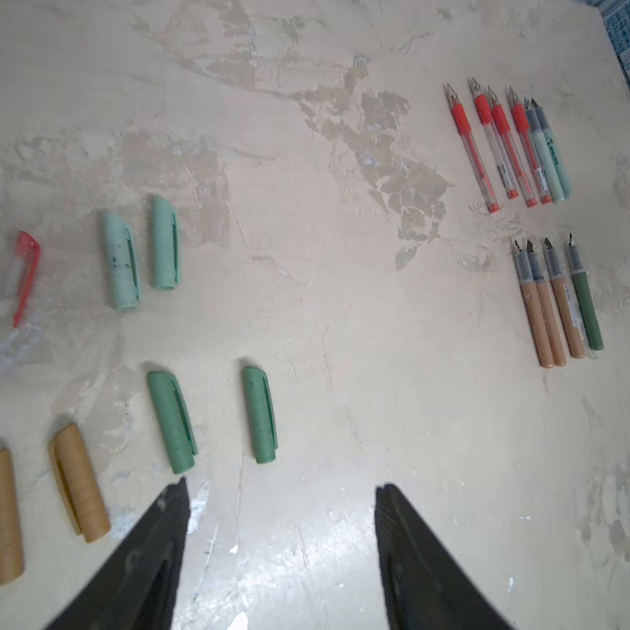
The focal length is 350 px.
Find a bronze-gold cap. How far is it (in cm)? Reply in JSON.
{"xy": [68, 453], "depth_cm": 19.0}
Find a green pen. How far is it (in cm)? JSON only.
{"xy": [579, 274], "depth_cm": 39.3}
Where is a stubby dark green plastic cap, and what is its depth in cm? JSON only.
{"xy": [166, 397], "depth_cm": 21.3}
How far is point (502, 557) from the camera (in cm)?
28.9
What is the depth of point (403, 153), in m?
0.342
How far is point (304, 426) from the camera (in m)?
0.250
